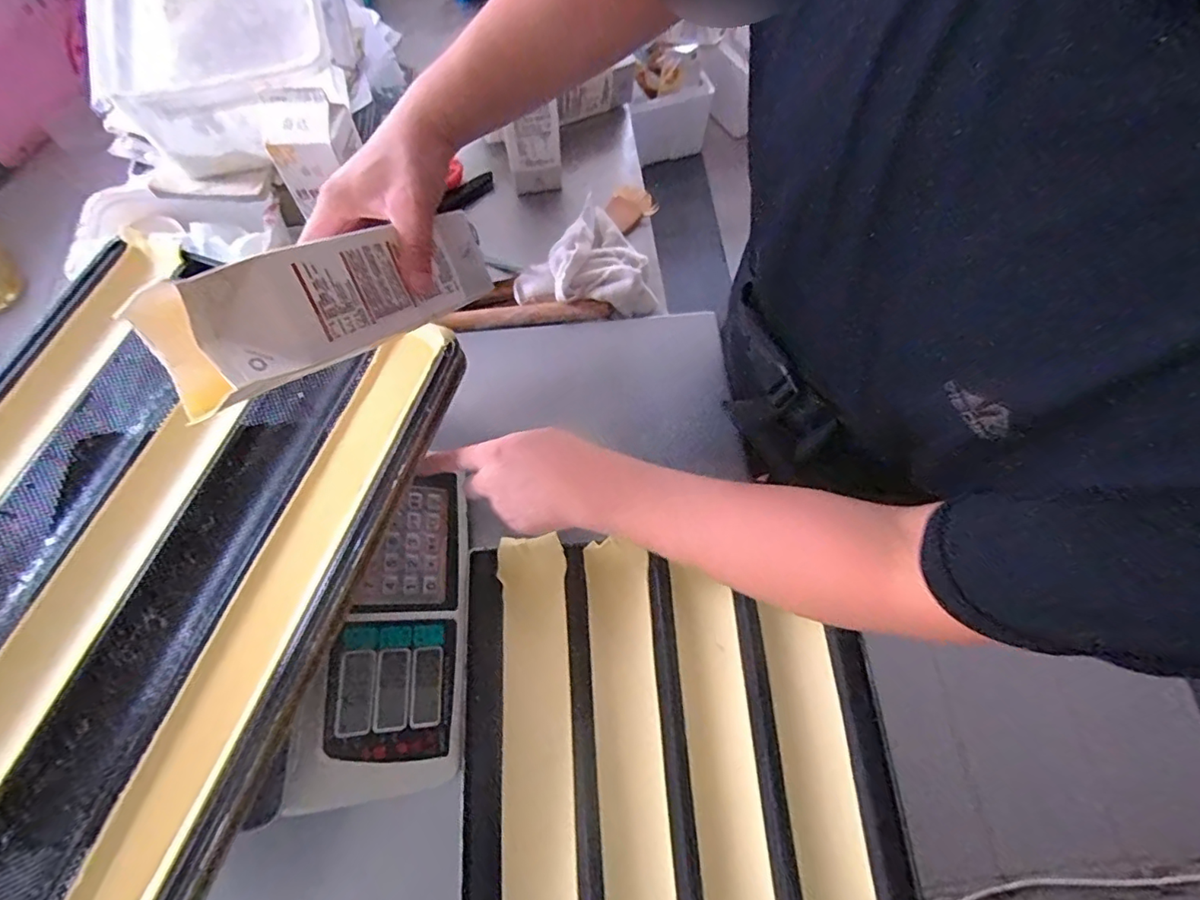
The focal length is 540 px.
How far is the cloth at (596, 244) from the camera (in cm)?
70.9
